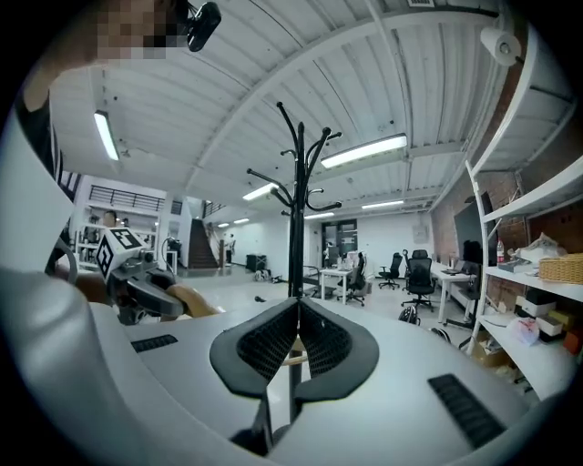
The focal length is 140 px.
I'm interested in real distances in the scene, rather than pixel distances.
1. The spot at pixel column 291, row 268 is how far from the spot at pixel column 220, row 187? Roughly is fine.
Estimated: 4.0 m.
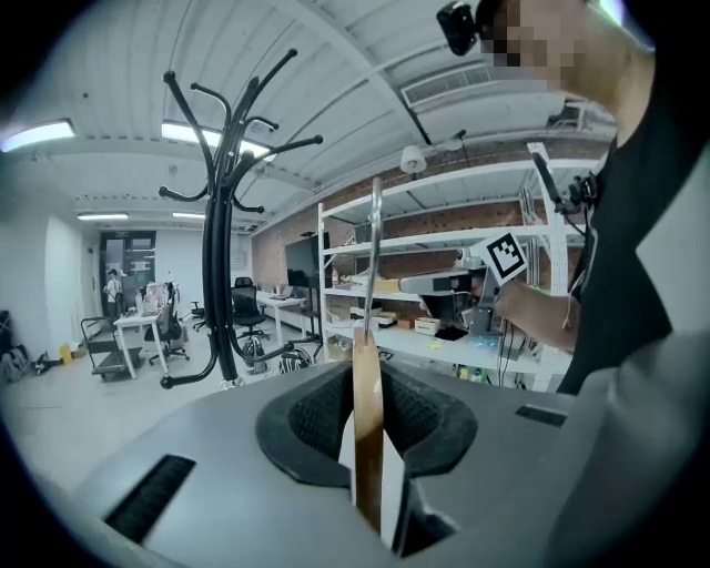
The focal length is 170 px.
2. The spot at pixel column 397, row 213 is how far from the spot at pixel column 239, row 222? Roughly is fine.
Estimated: 4.4 m.
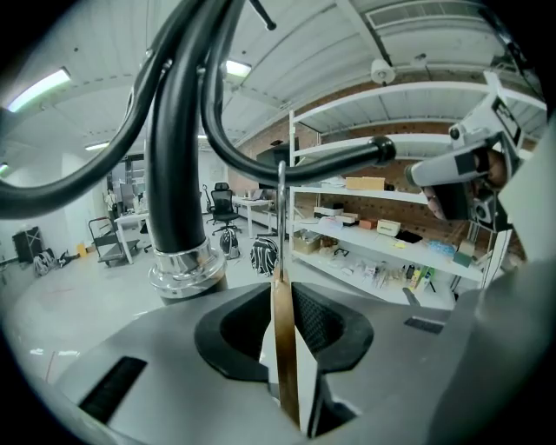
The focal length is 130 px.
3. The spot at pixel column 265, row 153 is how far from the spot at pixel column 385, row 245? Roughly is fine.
Estimated: 2.3 m.
